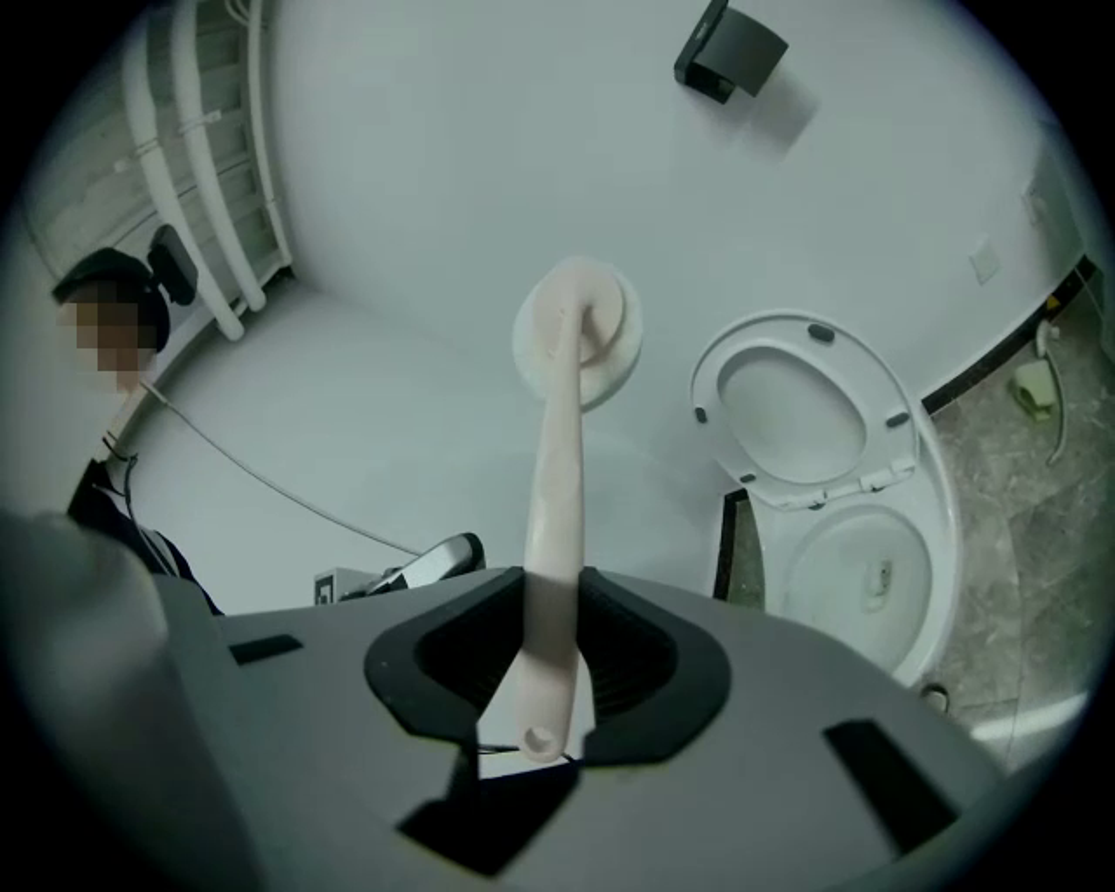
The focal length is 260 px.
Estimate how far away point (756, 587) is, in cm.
78.8
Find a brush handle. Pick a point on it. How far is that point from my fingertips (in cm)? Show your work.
Where the fingertips would meet: pixel (540, 565), depth: about 10.7 cm
Brush handle: pixel (554, 528), depth: about 10.8 cm
Ahead = object depth - fingertip depth = 10.8 - 10.7 = 0.1 cm
Right of the fingertips: about 0.6 cm
Down from the fingertips: about -1.6 cm
Total distance = sqrt(ahead^2 + right^2 + down^2) = sqrt(0.1^2 + 0.6^2 + (-1.6)^2) = 1.7 cm
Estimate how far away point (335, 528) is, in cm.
65.6
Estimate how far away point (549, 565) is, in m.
0.103
